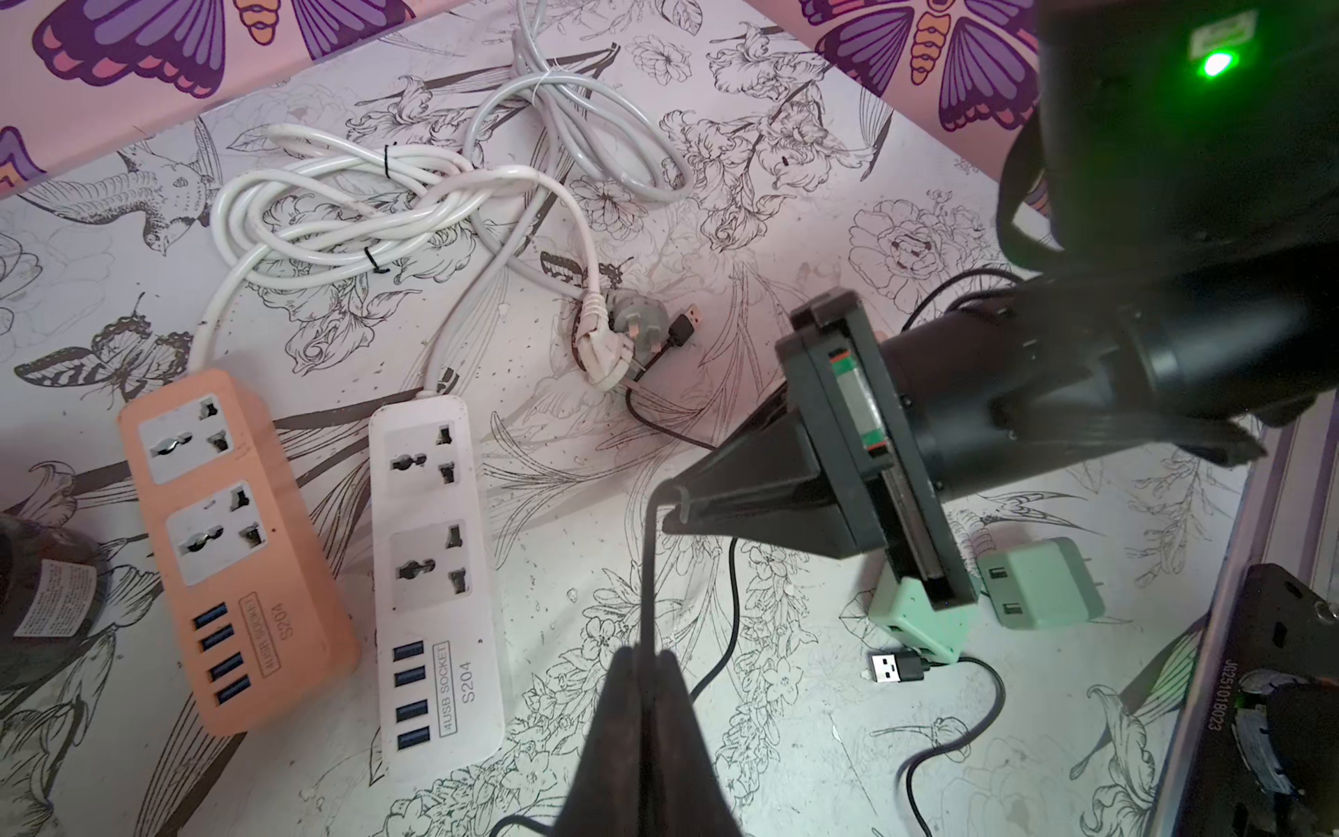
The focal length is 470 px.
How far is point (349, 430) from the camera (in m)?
0.27
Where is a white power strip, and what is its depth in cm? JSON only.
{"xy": [439, 660], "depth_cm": 20.4}
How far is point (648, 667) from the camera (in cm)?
8.9
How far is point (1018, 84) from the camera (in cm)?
40.6
